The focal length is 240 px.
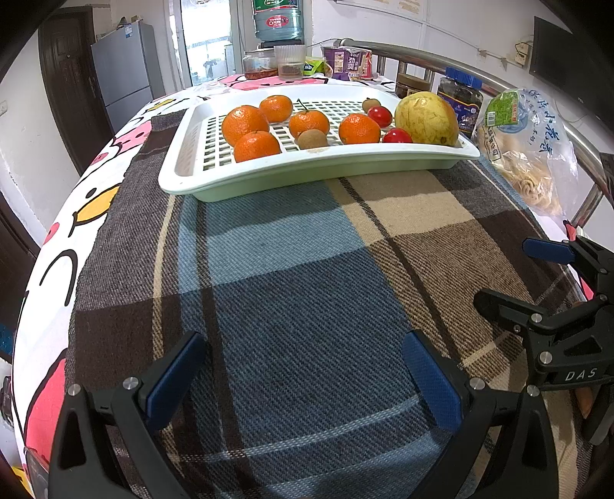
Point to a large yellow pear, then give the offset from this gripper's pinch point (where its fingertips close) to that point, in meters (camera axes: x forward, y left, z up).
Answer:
[427, 118], offset (0.036, -0.115, 0.170)

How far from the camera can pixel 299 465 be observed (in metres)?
0.074

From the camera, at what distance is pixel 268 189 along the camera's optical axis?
0.584 feet

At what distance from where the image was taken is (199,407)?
0.088 metres

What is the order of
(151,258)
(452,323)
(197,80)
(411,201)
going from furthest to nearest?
(197,80) > (411,201) > (151,258) > (452,323)

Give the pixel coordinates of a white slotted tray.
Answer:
(269,177)

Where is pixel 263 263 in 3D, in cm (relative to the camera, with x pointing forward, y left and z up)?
(13.7, 2.3, 0.0)

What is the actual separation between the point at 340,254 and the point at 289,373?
0.245 ft

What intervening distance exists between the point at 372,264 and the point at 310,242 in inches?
1.59

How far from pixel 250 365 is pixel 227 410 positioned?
0.082 ft

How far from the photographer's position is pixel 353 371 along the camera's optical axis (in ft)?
0.328

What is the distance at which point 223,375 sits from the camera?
0.098 metres

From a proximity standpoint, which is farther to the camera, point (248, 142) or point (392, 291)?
point (248, 142)

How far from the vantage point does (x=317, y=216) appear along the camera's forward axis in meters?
0.160

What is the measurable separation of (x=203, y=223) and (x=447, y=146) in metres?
0.230

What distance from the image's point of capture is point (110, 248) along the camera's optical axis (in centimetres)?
14.6

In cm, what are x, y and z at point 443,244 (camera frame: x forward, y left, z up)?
(14.6, -10.0, 1.4)

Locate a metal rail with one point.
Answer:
(499,81)

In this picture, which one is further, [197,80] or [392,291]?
[197,80]

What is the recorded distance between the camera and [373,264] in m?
0.137
